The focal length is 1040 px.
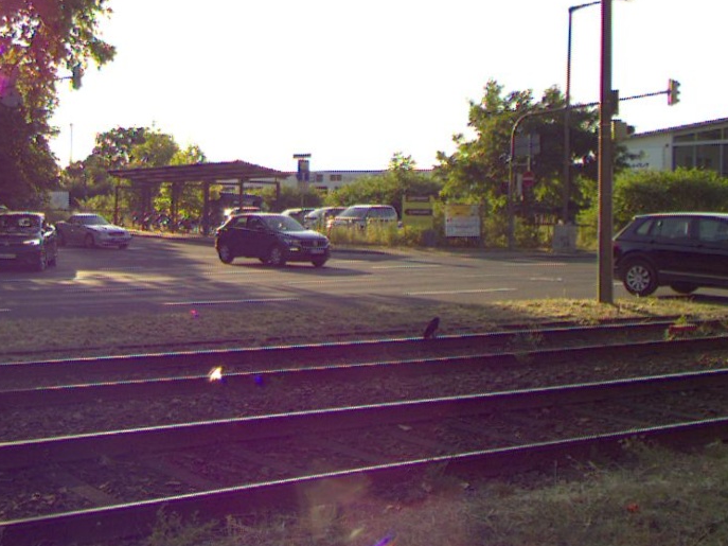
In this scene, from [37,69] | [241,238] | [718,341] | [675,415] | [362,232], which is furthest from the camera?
[362,232]

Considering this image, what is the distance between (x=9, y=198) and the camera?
74.6 m

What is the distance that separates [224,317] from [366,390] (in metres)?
4.37

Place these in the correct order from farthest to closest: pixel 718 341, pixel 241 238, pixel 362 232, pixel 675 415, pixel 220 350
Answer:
pixel 362 232 > pixel 241 238 > pixel 718 341 > pixel 220 350 > pixel 675 415

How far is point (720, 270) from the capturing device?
71.6 ft

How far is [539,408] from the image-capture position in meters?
9.12

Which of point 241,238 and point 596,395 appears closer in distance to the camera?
point 596,395

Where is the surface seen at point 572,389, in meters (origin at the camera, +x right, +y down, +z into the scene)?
(1.73, 0.96, 9.82)

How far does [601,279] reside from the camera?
1885 cm

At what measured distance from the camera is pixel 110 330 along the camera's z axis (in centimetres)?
1148

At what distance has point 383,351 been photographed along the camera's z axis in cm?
1239

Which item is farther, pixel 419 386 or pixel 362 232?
pixel 362 232

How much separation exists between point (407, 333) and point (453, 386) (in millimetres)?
3748

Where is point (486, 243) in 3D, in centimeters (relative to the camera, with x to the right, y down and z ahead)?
(464, -116, 4384)

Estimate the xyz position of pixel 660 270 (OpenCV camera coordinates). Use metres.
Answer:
(5.68, -0.08, 22.68)

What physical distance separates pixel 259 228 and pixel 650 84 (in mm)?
16230

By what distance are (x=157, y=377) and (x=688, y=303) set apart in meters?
11.8

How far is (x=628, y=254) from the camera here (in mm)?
23167

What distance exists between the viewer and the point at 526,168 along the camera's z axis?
44419 mm

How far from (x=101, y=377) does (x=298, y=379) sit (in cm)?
184

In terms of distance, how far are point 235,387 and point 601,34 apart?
465 inches

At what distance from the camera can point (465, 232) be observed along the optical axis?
153ft

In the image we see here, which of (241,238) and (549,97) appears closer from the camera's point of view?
(241,238)
